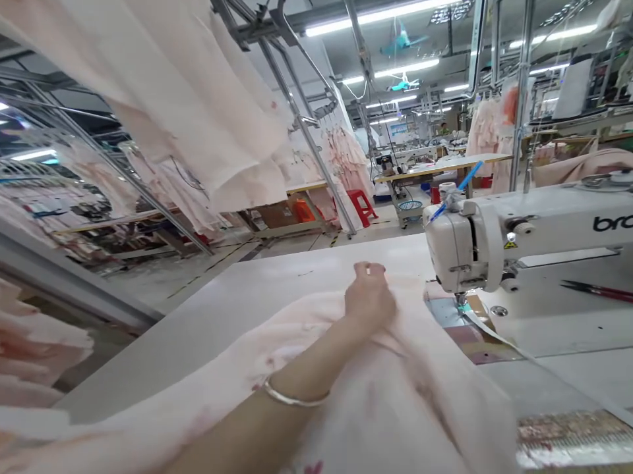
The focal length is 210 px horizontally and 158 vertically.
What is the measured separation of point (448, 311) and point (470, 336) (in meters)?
0.056

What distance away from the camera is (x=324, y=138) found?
2305mm

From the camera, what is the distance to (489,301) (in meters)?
0.257

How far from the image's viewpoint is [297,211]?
3.023 meters

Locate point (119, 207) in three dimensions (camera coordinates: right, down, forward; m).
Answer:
(-1.930, -0.408, 3.035)

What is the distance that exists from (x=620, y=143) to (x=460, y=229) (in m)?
3.023

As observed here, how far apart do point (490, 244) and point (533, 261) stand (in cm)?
31.7

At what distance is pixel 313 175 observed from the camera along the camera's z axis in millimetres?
2386

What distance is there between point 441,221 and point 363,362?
250 mm

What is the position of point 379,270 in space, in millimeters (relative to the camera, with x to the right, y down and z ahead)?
(89, 66, 299)

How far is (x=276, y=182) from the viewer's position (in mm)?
483

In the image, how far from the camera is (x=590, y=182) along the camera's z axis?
0.125 metres

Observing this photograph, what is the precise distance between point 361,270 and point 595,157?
46.0 cm

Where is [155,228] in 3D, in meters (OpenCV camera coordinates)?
(-1.604, -0.125, 2.963)

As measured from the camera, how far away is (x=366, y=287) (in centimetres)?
27.8

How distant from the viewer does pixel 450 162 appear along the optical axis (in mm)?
2868

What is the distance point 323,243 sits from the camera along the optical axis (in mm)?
2482

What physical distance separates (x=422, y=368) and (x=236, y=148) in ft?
1.477
